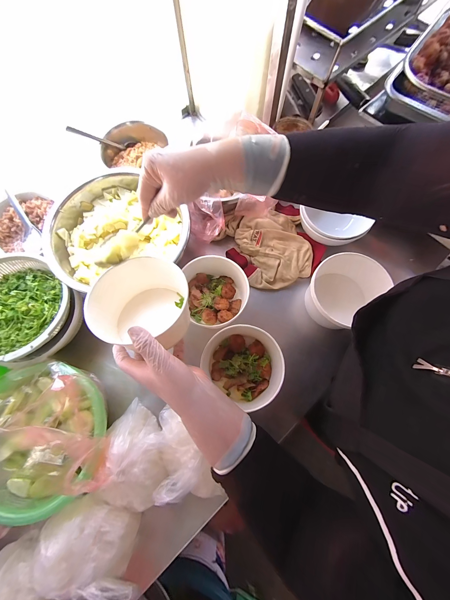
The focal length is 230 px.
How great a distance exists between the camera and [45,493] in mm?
357

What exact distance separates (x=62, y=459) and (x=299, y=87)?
0.836 meters

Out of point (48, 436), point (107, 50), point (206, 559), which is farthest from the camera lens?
point (206, 559)

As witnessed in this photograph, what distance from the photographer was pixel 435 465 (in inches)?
5.95

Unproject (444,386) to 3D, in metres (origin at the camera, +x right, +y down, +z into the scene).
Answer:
(0.171, 0.067, 0.177)

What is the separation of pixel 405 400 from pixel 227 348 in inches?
11.22

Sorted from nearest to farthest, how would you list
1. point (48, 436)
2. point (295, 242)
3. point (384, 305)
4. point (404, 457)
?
point (404, 457) → point (384, 305) → point (48, 436) → point (295, 242)

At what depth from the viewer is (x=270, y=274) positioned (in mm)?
490

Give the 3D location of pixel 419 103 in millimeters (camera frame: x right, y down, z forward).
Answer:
(339, -342, 395)

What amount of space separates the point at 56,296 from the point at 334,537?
524mm

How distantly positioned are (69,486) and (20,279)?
0.363 metres

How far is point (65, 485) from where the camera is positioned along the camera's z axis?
0.310 m

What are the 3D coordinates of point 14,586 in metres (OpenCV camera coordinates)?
(-0.298, 0.406, 0.321)

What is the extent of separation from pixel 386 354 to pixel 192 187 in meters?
0.279

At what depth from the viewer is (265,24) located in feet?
1.243

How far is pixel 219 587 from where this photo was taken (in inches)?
25.25

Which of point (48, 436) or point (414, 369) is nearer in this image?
point (414, 369)

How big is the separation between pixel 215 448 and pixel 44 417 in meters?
0.322

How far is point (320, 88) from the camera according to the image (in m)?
0.409

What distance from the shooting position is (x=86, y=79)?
0.614 metres

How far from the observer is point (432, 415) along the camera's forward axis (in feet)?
0.560

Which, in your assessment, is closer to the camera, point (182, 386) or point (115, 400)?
point (182, 386)

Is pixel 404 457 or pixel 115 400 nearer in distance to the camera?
pixel 404 457
